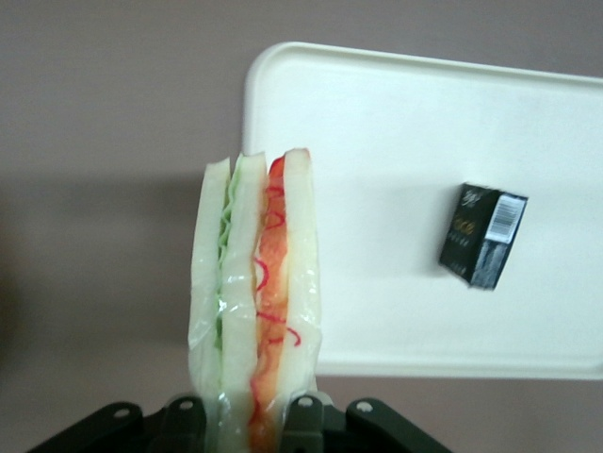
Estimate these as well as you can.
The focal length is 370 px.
In terms of distance from the camera, does the point at (273, 220) exceed the tray at (396, 160)? Return a boolean.
false
Where in the image do you see the small black box, and how far from the camera (in centimetres)?
(481, 237), 27.4 cm
Please tell me the depth of the sandwich as seen from the camera.
12.9 cm
